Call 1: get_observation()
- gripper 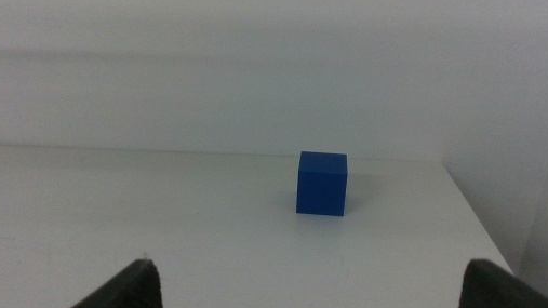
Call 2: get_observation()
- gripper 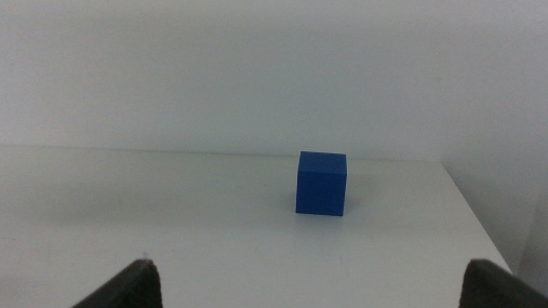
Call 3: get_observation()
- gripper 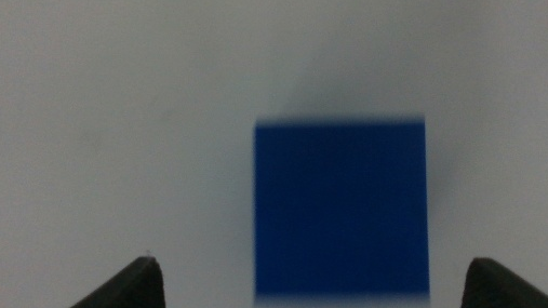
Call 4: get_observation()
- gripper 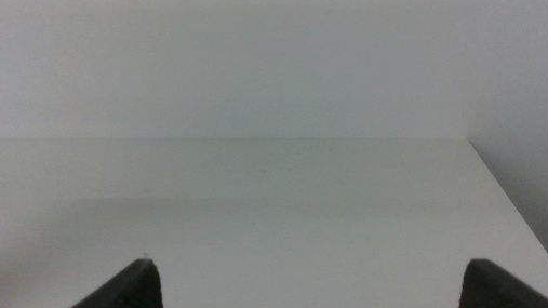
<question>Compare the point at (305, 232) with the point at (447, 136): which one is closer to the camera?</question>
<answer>point at (305, 232)</answer>
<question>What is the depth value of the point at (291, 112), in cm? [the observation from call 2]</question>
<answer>63.1</answer>
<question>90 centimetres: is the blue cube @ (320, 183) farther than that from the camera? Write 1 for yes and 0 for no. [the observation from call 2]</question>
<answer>0</answer>
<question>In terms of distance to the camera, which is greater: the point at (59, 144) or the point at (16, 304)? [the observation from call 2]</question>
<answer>point at (59, 144)</answer>
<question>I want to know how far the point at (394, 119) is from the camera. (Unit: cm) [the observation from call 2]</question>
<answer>63.2</answer>
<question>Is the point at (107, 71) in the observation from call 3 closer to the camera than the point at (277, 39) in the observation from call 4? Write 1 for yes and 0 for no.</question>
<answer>1</answer>
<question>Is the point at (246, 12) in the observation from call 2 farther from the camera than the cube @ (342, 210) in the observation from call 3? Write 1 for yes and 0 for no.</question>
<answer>1</answer>
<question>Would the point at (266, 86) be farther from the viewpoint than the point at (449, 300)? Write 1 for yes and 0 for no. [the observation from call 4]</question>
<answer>1</answer>
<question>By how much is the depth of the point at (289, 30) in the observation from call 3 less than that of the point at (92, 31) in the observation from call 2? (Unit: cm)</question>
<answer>40.5</answer>
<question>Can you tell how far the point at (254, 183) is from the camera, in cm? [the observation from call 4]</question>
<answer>54.5</answer>
